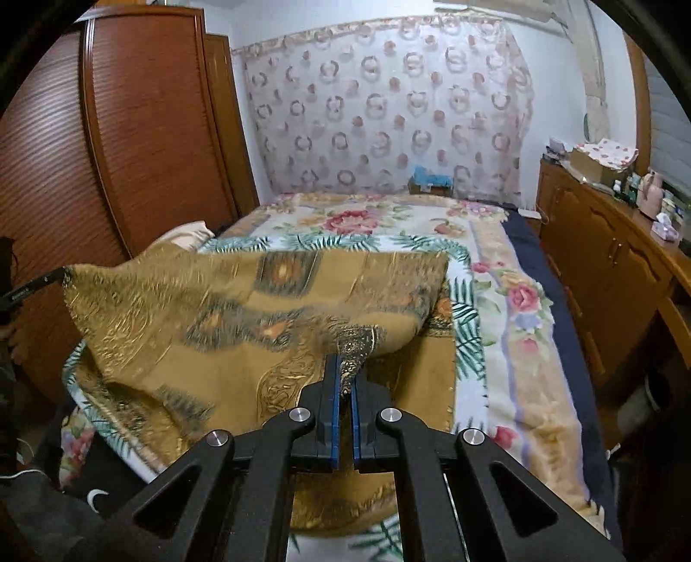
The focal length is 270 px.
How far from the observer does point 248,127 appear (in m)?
1.90

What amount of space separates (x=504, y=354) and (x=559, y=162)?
1.57 m

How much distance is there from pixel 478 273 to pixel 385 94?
5.077 feet

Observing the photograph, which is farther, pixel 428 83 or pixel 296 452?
pixel 428 83

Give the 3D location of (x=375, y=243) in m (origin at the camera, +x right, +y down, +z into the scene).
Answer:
(0.052, -0.085, 0.434)

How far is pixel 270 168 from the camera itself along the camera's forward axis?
7.097 ft

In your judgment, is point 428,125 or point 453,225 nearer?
point 453,225

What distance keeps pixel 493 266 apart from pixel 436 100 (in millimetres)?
1415

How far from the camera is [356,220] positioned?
1.20m

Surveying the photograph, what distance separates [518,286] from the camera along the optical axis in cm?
75.7

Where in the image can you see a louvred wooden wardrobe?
(108, 151)

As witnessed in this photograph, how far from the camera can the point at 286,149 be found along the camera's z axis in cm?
201.4

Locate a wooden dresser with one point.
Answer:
(613, 268)

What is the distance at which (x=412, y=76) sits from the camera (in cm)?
140.2

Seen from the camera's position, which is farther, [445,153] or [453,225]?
[445,153]

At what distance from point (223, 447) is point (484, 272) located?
3.031 ft

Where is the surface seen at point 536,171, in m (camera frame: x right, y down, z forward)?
(1.439, -0.925, 1.491)

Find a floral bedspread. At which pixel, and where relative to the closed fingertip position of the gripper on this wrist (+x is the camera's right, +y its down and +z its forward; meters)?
[518,303], offset (0.527, -0.013, 0.570)

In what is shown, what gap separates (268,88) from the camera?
167.8 centimetres

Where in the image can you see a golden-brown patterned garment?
(207,329)

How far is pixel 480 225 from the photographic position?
108.5 cm
